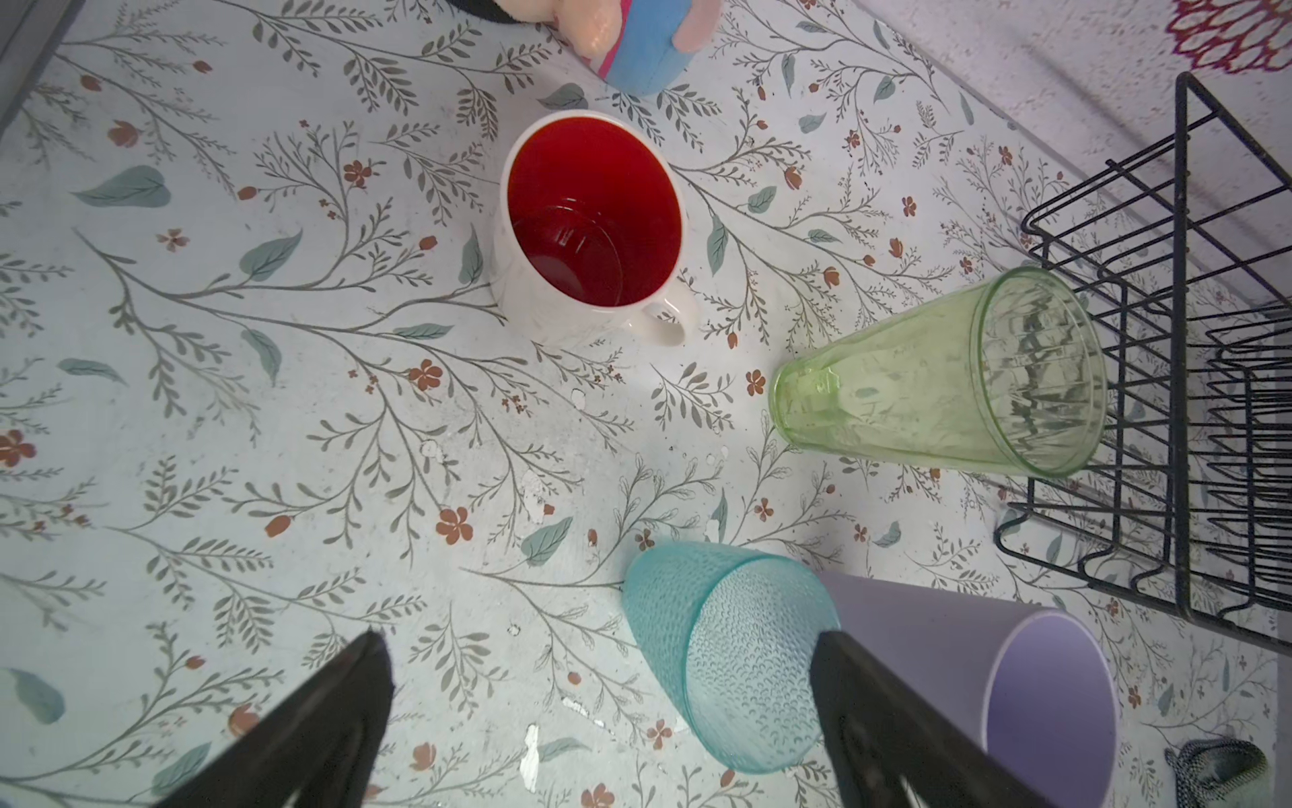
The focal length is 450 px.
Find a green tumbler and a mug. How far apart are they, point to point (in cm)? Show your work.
Green tumbler: pixel (971, 382), depth: about 17.9 cm
Mug: pixel (589, 223), depth: about 26.8 cm
Difference across the image: about 18.0 cm
Depth difference = 26.8 - 17.9 = 8.9 cm
Distance = sqrt(difference across the image^2 + depth difference^2) = sqrt(18.0^2 + 8.9^2) = 20.1 cm
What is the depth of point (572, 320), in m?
0.21
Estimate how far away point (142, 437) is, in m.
0.20
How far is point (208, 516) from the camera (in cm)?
20.6
